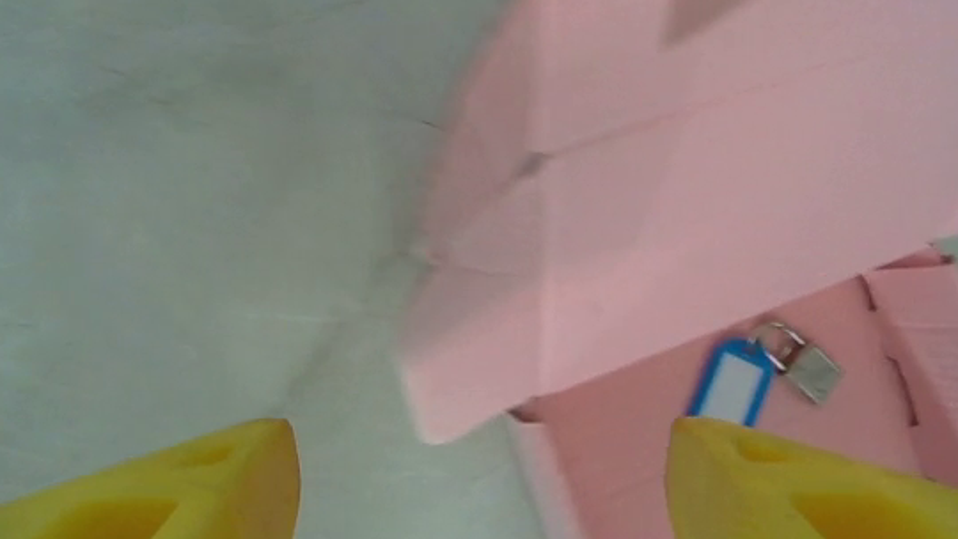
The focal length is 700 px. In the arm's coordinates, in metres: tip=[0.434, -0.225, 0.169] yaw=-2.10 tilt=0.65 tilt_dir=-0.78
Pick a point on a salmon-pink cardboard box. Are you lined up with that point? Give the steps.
Salmon-pink cardboard box: at (721, 130)
Where the gripper would land, going straight down: (399, 372)
Offset right in the image ≈ 0.054 m
Offset up in the image ≈ 0.055 m
Image right, in the arm's axes = (cos(yaw), sin(yaw)) = (cos(-2.10), sin(-2.10)) = (-0.505, -0.863)
Image up, in the arm's axes = (-sin(yaw), cos(yaw)) = (0.863, -0.505)
Move = offset right × image right + offset up × image up = 0.054 × (-0.505, -0.863) + 0.055 × (0.863, -0.505) = (0.020, -0.074) m
Target = tip + move = (0.434, -0.225) + (0.020, -0.074) = (0.454, -0.299) m
Length of the move = √(0.020² + (-0.074)²) = 0.077 m
Lined up (within 0.02 m)? 0.077 ≥ 0.02, so no
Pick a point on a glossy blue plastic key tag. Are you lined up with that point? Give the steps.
Glossy blue plastic key tag: at (737, 378)
Where the gripper would land, going straight down: (399, 372)
Offset right in the image ≈ 0.119 m
Offset up in the image ≈ -0.005 m
Image right, in the arm's axes = (cos(yaw), sin(yaw)) = (cos(-2.10), sin(-2.10)) = (-0.505, -0.863)
Image up, in the arm's axes = (-sin(yaw), cos(yaw)) = (0.863, -0.505)
Move = offset right × image right + offset up × image up = 0.119 × (-0.505, -0.863) + (-0.005) × (0.863, -0.505) = (-0.064, -0.100) m
Target = tip + move = (0.434, -0.225) + (-0.064, -0.100) = (0.370, -0.325) m
Length of the move = √((-0.064)² + (-0.100)²) = 0.119 m
Lined up (within 0.02 m)? 0.119 ≥ 0.02, so no
